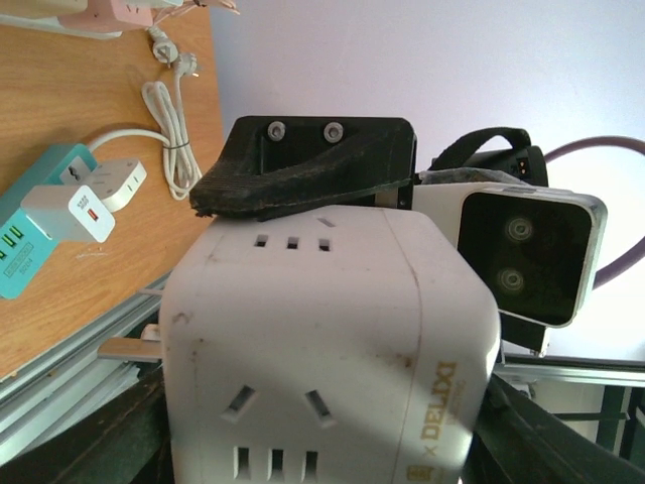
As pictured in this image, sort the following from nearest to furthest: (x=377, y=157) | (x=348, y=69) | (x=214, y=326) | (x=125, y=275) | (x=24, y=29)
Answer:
1. (x=214, y=326)
2. (x=377, y=157)
3. (x=24, y=29)
4. (x=125, y=275)
5. (x=348, y=69)

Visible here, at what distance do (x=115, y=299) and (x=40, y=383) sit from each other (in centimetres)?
12.0

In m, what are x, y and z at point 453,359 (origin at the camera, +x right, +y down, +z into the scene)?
(0.023, 0.021, 0.068)

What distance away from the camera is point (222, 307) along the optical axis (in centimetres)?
6.5

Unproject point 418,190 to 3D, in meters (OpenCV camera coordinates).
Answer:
(0.039, -0.019, 0.154)

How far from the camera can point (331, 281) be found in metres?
0.070

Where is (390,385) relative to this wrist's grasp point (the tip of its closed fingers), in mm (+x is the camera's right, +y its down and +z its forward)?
(12, -8, -26)

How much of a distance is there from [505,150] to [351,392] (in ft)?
0.619

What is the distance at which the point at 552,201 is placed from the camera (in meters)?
0.125

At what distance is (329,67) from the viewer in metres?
0.727

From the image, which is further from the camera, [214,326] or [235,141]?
[235,141]

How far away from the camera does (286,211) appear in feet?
0.306

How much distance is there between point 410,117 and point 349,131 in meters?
0.627

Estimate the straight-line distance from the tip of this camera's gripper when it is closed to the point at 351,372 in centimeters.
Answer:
2.8

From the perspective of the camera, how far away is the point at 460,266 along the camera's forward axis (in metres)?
0.076

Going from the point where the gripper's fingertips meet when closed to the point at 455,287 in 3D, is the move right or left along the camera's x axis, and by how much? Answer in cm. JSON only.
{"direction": "right", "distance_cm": 2.4}

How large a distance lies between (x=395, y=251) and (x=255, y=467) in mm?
50

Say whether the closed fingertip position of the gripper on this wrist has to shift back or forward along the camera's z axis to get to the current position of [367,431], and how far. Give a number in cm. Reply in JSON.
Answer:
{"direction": "back", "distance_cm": 2.3}

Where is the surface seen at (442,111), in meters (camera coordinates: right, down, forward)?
(0.225, -0.232, 0.715)

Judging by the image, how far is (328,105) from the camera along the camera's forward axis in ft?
2.453

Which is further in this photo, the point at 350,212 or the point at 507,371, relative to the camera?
the point at 507,371

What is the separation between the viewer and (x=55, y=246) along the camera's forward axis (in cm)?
39.1

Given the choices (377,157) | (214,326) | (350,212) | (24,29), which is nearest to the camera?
(214,326)

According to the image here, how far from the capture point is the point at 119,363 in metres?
0.481

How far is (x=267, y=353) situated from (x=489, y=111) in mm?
747

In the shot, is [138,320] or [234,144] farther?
[138,320]

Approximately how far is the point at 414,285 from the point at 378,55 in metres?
0.727
